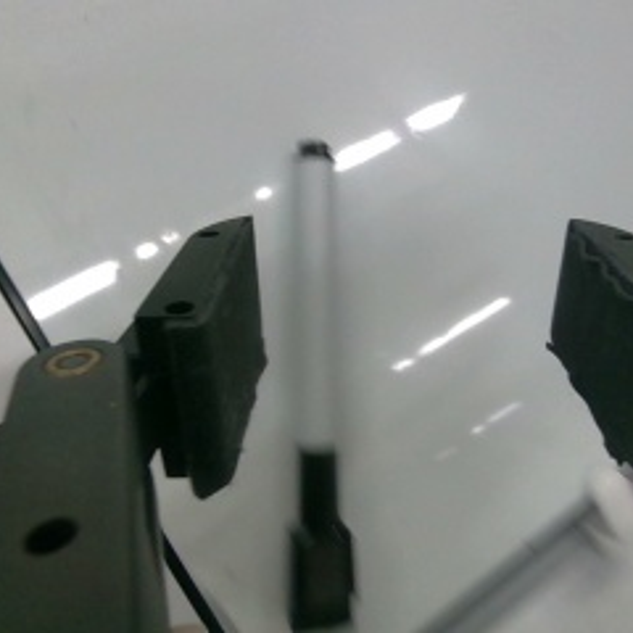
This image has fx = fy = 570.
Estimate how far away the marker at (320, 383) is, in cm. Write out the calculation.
Physical size ≈ 1.3 cm
Endpoints: (292, 385), (342, 383)
Apparent size = √((342 - 292)² + (385 - 383)²) = 50 px
Distance = focal length × physical size / apparent size = 570 × 1.3 / 50 = 14.8 cm
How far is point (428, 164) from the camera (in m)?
0.160
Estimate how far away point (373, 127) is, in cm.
15.4
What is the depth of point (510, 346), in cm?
16.8
